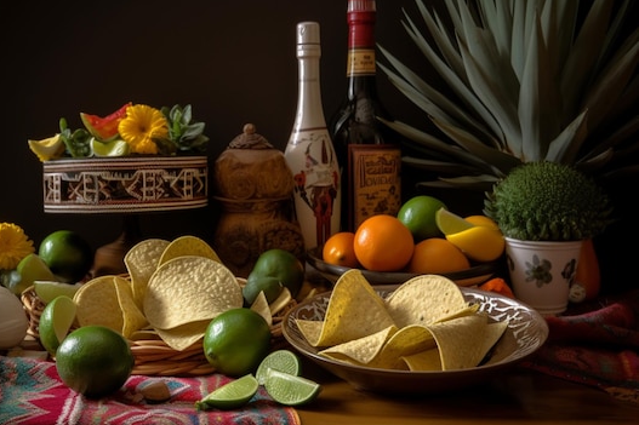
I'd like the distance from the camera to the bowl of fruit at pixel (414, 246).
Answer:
113.7 cm
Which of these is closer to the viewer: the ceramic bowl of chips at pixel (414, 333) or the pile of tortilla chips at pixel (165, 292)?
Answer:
the ceramic bowl of chips
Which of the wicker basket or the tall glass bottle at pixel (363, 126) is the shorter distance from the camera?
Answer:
the wicker basket
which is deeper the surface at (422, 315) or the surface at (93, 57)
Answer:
the surface at (93, 57)
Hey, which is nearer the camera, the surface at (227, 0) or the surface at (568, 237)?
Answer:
the surface at (568, 237)
